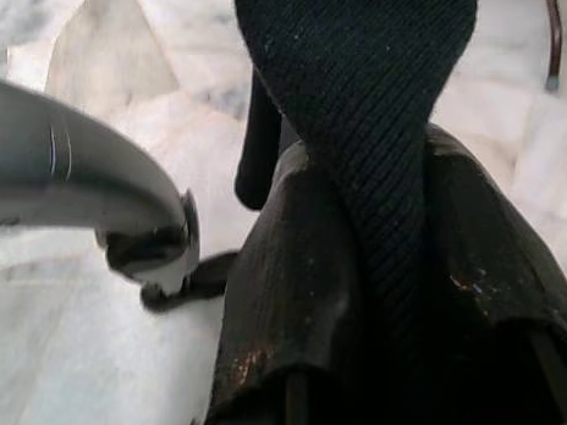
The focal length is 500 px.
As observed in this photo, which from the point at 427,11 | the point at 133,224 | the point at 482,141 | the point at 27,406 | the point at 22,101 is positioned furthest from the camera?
the point at 482,141

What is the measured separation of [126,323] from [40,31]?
642 mm

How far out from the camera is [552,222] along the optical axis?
848 mm

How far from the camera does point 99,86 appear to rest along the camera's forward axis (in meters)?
0.98

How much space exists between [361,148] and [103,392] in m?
0.81

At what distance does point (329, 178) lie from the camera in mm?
64

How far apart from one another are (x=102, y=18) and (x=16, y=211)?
32.70 inches

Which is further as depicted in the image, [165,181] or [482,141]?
[482,141]

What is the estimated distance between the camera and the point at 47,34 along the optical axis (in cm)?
102.6

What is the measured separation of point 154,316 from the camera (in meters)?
0.81

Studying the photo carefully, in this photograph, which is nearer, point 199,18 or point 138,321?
point 138,321

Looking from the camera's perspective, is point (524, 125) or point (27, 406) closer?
point (27, 406)

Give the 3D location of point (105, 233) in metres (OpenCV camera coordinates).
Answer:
(-0.165, 0.019, 0.475)

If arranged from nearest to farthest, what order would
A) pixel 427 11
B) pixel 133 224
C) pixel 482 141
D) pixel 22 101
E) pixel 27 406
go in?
pixel 427 11, pixel 22 101, pixel 133 224, pixel 27 406, pixel 482 141

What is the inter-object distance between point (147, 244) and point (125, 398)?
15.16 inches

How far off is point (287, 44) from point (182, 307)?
78.4cm

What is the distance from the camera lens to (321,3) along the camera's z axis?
0.202ft

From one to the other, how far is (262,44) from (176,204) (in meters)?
0.45

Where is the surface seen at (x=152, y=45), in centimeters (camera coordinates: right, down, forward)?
(-26.7, -34.2, 100.9)

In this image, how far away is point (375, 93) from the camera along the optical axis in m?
0.06

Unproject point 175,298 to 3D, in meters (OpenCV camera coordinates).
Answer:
(-0.168, 0.134, 0.792)

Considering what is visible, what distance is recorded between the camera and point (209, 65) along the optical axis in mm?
988

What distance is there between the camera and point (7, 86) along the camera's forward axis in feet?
1.08
